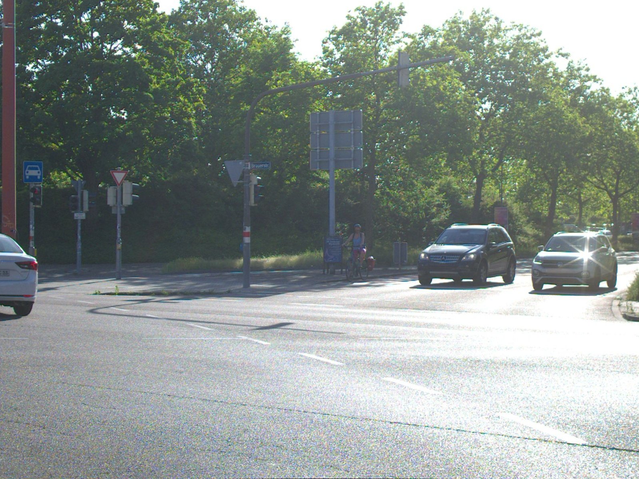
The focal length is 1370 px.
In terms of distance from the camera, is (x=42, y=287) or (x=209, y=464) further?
(x=42, y=287)

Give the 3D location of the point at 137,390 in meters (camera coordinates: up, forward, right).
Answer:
(-1.28, 11.71, -1.55)

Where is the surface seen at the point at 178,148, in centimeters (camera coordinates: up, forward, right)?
(368, 5554, -572)

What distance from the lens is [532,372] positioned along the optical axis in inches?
544

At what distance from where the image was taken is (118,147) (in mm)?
54954

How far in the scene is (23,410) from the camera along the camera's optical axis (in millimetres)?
10596

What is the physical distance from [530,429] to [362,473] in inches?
82.8

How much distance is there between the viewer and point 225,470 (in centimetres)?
809

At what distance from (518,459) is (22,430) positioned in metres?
3.50

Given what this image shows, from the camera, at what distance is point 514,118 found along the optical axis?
72660mm

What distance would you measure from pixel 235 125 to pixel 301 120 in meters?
12.2

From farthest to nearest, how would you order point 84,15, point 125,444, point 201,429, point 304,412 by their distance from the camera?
point 84,15 > point 304,412 > point 201,429 > point 125,444

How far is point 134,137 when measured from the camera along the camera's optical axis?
5481 cm

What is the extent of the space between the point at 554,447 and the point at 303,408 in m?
2.43

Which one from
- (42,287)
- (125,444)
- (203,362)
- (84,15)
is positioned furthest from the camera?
(84,15)

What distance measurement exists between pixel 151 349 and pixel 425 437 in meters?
7.23

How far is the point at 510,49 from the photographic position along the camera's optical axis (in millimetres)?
75464

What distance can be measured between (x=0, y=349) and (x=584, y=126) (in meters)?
64.4

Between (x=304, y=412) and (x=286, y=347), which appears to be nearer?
(x=304, y=412)

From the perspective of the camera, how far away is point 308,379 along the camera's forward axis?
12835 millimetres

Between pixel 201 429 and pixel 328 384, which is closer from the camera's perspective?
pixel 201 429

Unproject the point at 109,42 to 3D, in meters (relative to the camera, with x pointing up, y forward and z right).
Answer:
(8.22, 57.57, -8.82)

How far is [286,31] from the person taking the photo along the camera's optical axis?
71.6 meters
